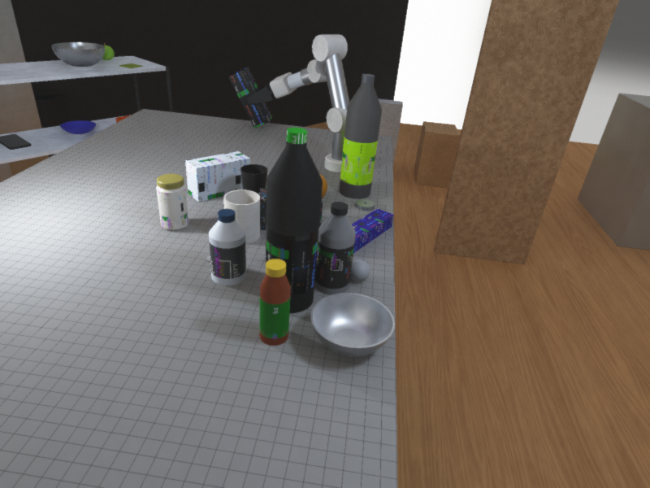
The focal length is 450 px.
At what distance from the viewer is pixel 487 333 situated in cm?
217.6

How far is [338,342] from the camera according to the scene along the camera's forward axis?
28.87 inches

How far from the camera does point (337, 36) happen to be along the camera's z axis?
127.7 cm

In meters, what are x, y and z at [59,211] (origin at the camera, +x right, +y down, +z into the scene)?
(-0.609, -0.074, 1.040)

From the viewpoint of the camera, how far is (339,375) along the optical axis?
0.677 m

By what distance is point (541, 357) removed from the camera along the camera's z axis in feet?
6.768

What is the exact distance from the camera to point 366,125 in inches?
44.24

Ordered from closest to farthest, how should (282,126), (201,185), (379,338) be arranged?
(379,338) → (201,185) → (282,126)

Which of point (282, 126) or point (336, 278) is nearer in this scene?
point (336, 278)

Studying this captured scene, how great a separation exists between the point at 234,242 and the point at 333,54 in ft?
2.382

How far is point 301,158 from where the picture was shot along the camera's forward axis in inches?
26.51

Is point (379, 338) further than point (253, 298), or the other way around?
point (253, 298)

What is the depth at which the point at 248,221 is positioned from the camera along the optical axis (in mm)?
956

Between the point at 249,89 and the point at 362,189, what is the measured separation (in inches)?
26.04

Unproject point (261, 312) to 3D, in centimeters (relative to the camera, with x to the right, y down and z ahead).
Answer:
(-9.9, 10.6, 70.0)

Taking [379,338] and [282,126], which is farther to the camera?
[282,126]

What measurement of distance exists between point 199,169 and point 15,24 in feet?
6.203

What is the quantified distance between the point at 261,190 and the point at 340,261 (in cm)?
32.6

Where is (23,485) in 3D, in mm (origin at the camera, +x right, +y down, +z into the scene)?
(-335, 268, 503)

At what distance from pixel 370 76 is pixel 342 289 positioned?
0.551 metres

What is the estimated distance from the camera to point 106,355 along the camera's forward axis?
2.221ft

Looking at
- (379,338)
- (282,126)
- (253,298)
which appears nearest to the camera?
(379,338)

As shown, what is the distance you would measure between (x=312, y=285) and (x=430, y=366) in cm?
134.4
